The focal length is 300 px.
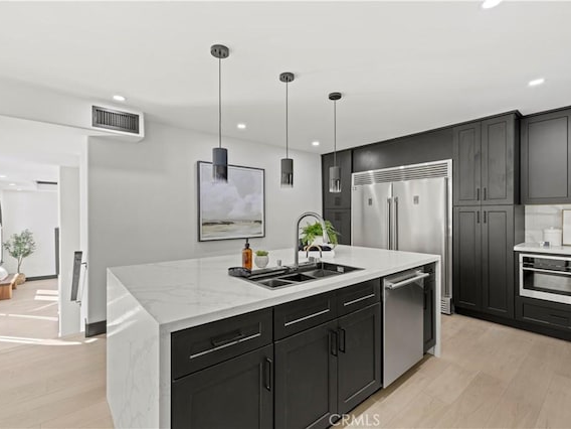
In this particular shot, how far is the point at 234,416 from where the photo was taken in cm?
130

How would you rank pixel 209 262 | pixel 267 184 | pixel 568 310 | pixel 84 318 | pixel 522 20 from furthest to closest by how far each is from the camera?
1. pixel 267 184
2. pixel 84 318
3. pixel 568 310
4. pixel 209 262
5. pixel 522 20

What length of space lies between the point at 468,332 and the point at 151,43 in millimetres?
4021

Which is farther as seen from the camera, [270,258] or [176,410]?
[270,258]

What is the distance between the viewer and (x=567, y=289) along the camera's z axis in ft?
9.85

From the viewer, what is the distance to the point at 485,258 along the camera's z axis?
3.59 metres

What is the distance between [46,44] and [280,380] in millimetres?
2541

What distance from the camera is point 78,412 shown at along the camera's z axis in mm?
2007

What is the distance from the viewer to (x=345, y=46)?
2022 mm

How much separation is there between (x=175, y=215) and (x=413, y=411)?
10.7 feet

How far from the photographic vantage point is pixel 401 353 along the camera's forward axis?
2.25 meters

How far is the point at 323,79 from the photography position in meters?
2.51

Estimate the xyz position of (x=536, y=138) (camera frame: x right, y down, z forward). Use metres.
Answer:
(2.93, -0.88, 3.39)

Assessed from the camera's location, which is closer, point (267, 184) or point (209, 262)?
point (209, 262)

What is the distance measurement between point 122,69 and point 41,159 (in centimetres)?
311

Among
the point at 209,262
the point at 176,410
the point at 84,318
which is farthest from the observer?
the point at 84,318

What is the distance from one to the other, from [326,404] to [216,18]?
233 centimetres

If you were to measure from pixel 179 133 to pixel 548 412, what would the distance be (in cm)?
442

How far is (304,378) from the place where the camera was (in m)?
1.58

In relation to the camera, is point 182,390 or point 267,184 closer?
point 182,390

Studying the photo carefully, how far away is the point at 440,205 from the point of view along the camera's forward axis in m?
3.97

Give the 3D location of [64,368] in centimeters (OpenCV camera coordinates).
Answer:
(-191, 133, 260)

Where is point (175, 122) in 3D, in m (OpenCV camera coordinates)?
(-1.37, -1.14, 3.70)
